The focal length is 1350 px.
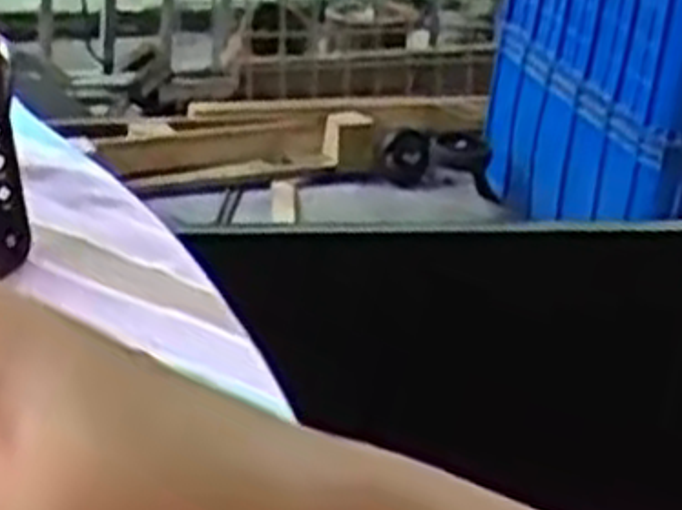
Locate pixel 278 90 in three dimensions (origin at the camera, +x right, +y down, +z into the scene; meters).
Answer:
(-0.124, -0.327, 2.663)

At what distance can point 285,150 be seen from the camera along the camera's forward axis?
2623 millimetres

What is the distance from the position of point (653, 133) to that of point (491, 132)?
21.39 inches

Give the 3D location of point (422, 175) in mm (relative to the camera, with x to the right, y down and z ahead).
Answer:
(157, -154, 2631)

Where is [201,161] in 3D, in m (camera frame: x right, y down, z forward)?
(-0.271, -0.182, 2.614)

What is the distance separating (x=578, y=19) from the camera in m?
2.19

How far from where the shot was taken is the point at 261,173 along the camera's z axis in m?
2.61

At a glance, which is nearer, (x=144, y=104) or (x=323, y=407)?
(x=323, y=407)

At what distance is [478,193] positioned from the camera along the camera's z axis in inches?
102.24

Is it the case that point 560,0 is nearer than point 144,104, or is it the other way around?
point 560,0

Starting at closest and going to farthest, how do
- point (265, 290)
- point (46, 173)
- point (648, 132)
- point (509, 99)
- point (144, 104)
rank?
point (46, 173) < point (265, 290) < point (648, 132) < point (509, 99) < point (144, 104)

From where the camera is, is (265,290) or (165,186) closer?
(265,290)

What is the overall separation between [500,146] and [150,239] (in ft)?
6.80

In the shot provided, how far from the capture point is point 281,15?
2.75 meters

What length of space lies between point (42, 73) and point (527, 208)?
103.2 cm

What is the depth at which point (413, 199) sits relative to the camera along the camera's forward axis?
266.9 cm

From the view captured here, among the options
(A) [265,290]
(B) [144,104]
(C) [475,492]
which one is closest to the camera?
(C) [475,492]

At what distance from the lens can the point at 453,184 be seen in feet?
8.60

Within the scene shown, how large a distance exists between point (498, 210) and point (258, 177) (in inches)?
18.41

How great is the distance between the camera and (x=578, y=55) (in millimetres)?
2259

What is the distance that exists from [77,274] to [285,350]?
670 millimetres

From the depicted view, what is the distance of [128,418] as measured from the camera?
9.25 inches

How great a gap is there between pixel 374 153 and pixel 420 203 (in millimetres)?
132
